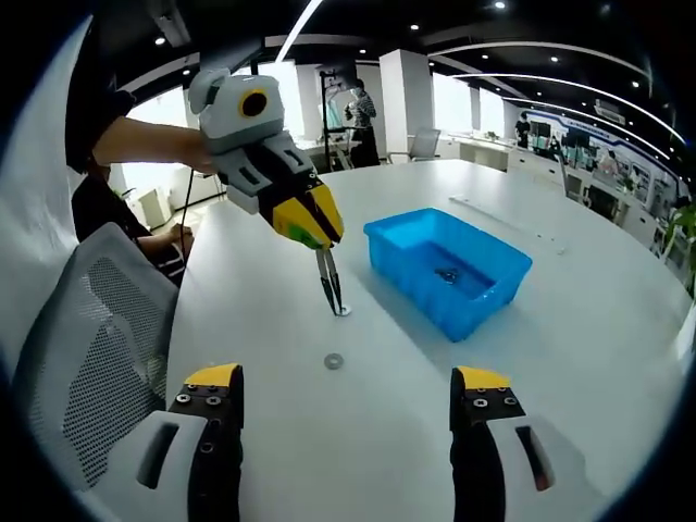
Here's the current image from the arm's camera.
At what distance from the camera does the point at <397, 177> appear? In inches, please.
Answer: 26.4 in
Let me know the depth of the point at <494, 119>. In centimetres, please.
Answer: 417.0 cm
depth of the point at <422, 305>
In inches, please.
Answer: 8.4 in
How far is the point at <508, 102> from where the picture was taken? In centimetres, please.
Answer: 384.3 cm
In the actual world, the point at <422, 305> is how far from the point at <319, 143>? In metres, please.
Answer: 2.518 m
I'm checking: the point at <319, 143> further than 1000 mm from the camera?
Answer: yep
